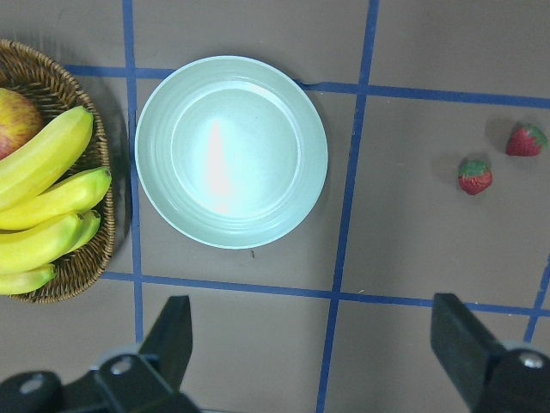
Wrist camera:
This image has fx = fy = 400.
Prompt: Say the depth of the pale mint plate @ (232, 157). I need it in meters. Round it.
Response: 0.43

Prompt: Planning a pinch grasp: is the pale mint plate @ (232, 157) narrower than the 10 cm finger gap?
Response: No.

